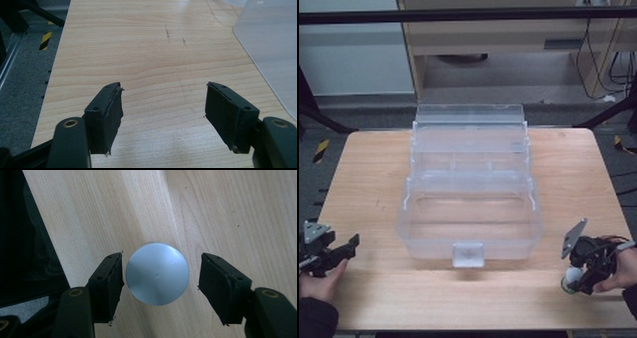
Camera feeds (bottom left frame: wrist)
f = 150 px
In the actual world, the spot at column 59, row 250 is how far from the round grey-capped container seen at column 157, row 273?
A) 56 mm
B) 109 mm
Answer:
B
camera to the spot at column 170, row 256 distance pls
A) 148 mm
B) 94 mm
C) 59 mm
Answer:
B
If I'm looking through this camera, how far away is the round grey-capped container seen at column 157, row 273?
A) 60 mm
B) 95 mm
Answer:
B
